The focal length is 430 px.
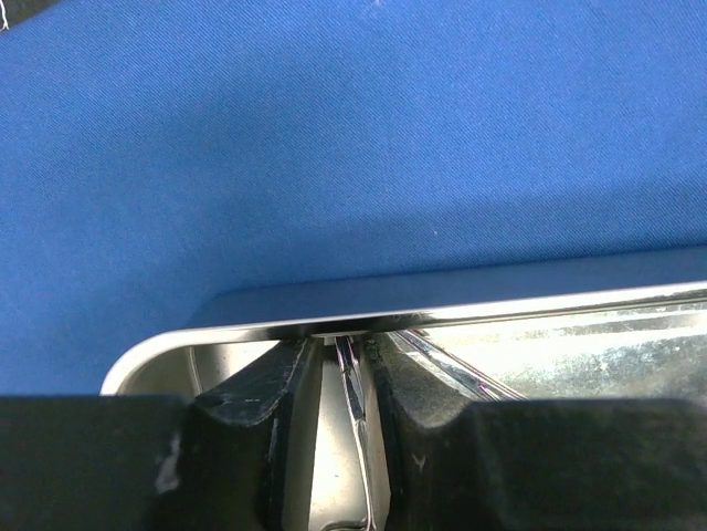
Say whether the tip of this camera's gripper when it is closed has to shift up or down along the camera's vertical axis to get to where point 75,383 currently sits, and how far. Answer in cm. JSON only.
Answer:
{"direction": "down", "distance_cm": 2.4}

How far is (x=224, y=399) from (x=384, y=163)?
0.086 meters

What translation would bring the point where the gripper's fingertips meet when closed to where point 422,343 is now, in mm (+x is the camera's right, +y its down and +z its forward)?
(29, 8, 5)

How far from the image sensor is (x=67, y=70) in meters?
0.126

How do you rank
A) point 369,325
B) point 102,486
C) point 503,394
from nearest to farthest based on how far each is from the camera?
1. point 102,486
2. point 369,325
3. point 503,394

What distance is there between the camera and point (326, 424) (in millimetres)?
163

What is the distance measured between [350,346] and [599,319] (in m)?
0.086

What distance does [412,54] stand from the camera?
0.401 ft

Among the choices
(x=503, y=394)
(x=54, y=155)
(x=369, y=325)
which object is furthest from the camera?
(x=503, y=394)

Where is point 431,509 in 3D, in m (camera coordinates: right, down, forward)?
(0.009, 0.024, 0.043)

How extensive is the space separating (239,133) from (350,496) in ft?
0.469

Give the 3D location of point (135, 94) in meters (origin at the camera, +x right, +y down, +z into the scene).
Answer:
(-0.063, -0.052, 0.128)

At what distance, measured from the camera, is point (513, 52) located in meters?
0.121

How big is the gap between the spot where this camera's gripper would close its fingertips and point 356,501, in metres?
0.080

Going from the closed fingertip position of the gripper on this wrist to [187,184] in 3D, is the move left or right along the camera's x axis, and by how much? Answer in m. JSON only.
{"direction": "left", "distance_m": 0.048}

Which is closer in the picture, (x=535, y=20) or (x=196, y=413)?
(x=196, y=413)

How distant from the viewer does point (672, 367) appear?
0.152 metres

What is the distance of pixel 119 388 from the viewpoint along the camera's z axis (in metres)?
0.117

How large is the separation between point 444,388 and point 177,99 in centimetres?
11.0

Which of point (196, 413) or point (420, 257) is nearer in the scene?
point (196, 413)

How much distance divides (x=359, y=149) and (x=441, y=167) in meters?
0.026

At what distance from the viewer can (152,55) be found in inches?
4.90

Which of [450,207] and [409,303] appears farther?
[450,207]

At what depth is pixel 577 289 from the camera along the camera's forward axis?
0.362 ft

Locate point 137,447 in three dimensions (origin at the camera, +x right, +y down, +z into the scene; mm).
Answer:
(-15, 13, 32)

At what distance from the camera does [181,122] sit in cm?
13.0

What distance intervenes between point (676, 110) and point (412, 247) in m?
0.086
